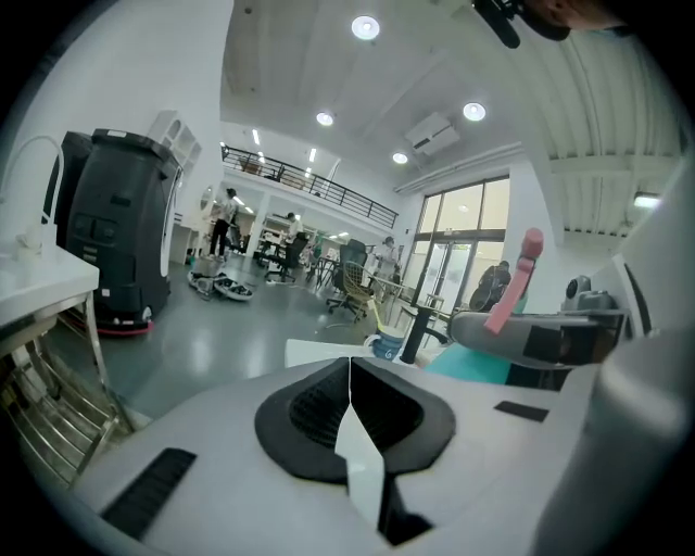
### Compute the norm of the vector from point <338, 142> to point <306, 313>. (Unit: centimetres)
approximately 547.3 cm

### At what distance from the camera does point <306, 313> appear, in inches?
approximately 77.4 in

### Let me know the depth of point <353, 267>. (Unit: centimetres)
approximately 171.6 cm

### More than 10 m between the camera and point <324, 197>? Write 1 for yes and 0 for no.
0

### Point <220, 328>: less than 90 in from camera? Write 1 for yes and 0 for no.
1

